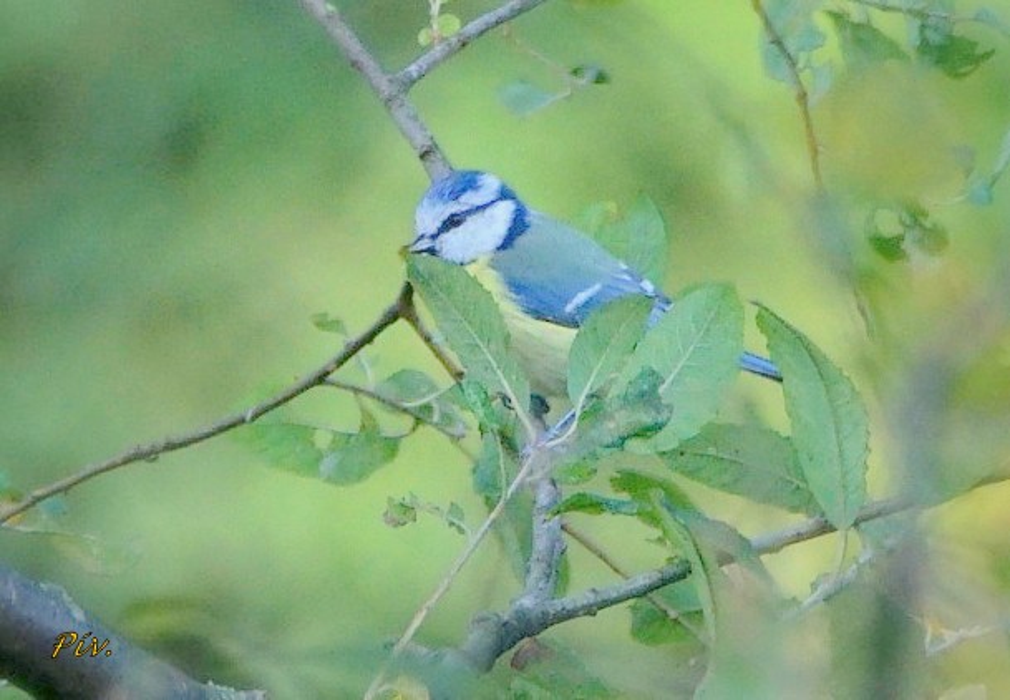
I'm wondering how far the green leaf at 821,420 is from the thin twig at 455,569. (in cm) Just the number.
10.7

For this photo, is the spot at 917,435 or the green leaf at 821,420 closer to the camera?
spot at 917,435

what is distance of the thin twig at 455,569 to the camera
(in cm) Just the number.
63.2

Is the separation between the spot at 864,148 and the camera under 120 cm?
yes

What depth does the camera see the spot at 894,151 at? (in cm) Just the number.
64.4

